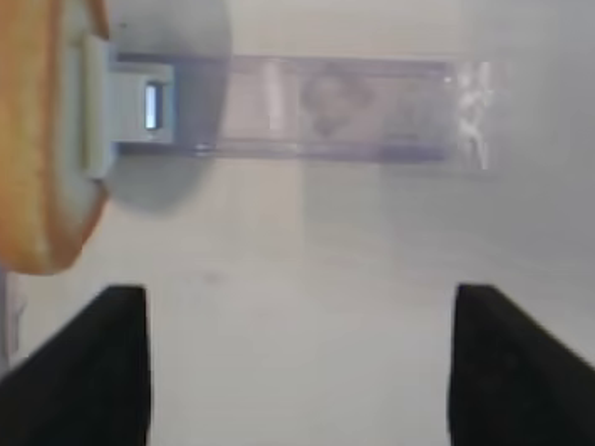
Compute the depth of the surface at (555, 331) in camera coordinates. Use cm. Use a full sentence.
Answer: The depth of the surface at (555, 331) is 27.3 cm.
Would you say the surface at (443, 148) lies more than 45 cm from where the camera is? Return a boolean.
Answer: False
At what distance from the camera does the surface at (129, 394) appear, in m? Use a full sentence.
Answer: From the lens, the surface at (129, 394) is about 0.111 m away.
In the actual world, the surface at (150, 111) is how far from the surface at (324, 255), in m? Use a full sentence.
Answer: The vector from the surface at (150, 111) to the surface at (324, 255) has a length of 0.077 m.
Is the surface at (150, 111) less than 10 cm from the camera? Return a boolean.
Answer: False
